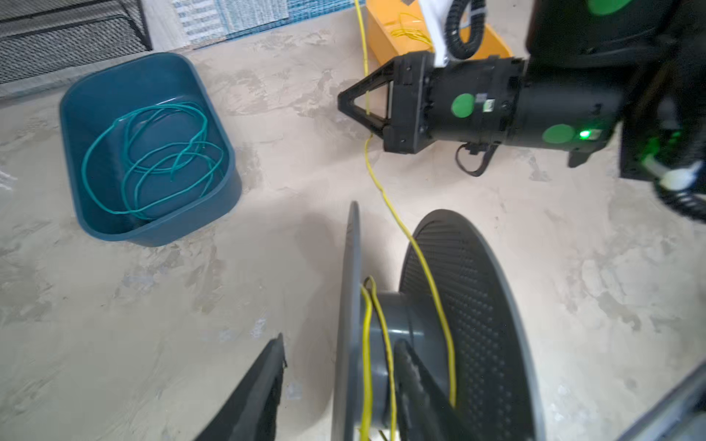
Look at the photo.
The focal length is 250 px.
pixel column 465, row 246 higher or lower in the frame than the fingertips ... higher
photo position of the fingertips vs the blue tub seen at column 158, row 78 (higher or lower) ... lower
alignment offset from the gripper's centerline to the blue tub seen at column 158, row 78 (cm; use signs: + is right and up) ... (-25.8, 9.0)
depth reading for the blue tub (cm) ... 36.1
